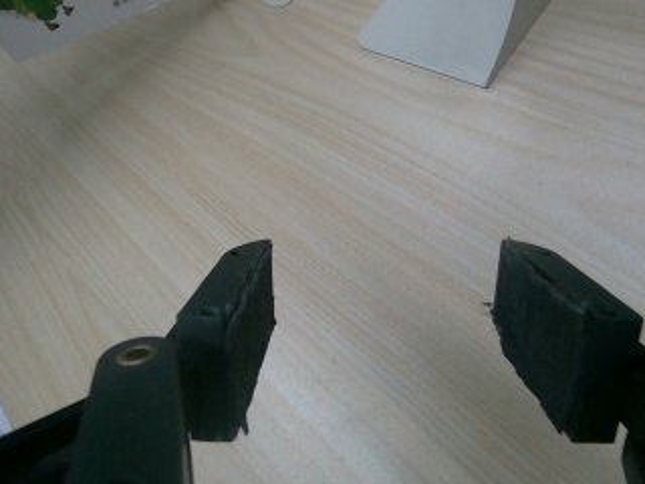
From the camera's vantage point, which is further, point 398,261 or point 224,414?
point 398,261

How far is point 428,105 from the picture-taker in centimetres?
21.0

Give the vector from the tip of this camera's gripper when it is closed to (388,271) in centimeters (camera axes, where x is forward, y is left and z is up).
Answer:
(7.4, -1.3, -0.6)

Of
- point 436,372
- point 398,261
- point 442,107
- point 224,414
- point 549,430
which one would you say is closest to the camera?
point 224,414

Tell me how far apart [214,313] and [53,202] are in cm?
26.6

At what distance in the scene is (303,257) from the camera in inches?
8.02

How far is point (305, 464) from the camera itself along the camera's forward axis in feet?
0.55

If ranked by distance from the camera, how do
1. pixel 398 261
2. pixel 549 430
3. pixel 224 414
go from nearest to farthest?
pixel 224 414, pixel 549 430, pixel 398 261

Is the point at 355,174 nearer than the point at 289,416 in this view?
No

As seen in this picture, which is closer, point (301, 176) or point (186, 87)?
point (301, 176)

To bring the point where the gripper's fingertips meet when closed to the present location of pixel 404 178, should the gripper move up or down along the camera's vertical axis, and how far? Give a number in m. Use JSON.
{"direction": "up", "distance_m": 0.036}

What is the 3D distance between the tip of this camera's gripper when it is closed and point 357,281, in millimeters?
78

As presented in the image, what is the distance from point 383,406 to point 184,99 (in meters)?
0.22

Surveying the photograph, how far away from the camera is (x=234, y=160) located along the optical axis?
24.3 centimetres

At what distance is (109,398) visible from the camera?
0.06 metres

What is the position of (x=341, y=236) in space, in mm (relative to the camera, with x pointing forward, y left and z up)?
(200, -9, 2)

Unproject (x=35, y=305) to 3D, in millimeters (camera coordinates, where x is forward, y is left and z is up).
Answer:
(256, 163, -36)

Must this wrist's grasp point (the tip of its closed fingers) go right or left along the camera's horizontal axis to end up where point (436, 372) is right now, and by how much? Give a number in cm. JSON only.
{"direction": "right", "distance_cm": 2.8}

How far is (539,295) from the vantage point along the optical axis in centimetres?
8.0

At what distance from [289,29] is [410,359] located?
21.0 cm

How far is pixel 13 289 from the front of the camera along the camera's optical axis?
269 mm

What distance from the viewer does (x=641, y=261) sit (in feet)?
0.50

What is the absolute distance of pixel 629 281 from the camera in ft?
0.49

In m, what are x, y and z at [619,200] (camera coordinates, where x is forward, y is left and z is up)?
(0.162, -0.114, 0.016)

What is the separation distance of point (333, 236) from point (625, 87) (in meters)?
0.14

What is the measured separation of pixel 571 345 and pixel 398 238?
121 mm

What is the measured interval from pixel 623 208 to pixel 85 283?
0.26m
